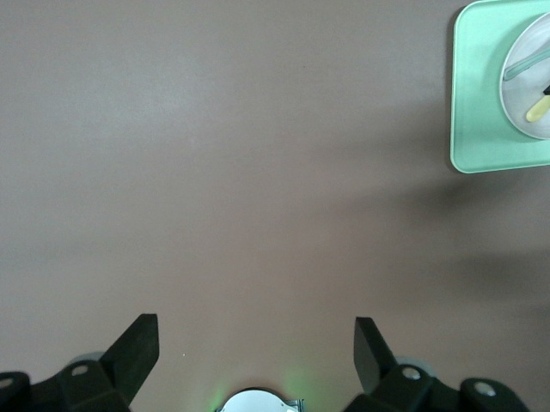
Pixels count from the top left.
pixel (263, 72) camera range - 536 millimeters.
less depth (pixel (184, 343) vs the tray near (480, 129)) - The tray near (480, 129).
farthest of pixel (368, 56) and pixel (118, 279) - Pixel (118, 279).
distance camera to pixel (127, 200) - 591 millimeters.
